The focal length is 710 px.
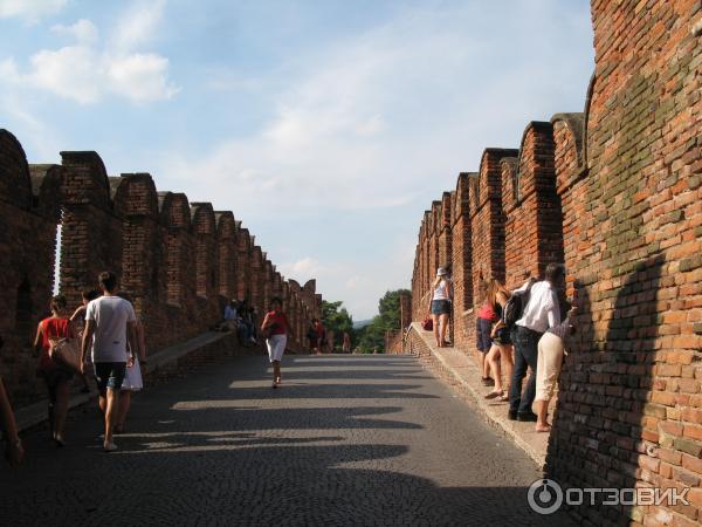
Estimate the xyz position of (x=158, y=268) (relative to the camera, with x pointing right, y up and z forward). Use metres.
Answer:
(-4.04, -0.11, 14.95)

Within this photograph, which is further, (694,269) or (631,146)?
(631,146)

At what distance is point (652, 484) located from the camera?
13.7ft

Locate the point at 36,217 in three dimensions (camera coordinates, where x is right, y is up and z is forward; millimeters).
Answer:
(-4508, 663, 10211)

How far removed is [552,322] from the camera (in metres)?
7.16

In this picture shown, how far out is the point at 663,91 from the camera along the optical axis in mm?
4793

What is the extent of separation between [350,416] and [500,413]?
1767 mm

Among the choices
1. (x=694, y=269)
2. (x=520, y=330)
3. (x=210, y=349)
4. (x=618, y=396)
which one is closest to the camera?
(x=694, y=269)

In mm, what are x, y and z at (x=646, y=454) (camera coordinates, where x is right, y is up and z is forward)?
(1797, -1164, 4328)

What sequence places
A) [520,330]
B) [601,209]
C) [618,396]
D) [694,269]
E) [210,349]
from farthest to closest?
[210,349], [520,330], [601,209], [618,396], [694,269]

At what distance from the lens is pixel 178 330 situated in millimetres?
16078

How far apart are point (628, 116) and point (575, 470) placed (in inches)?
106

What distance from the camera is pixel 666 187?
469 centimetres

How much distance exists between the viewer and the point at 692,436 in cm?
392

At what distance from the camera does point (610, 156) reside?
227 inches

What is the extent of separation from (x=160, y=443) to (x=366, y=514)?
3.21m

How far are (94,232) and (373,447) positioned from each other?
7.14 meters

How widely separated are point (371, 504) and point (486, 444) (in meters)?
2.35

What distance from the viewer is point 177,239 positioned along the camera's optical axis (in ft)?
55.0

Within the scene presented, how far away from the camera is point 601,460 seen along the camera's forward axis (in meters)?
4.88

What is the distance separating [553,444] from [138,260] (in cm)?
1024

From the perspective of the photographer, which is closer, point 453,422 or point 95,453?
point 95,453

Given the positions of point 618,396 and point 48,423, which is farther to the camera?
point 48,423
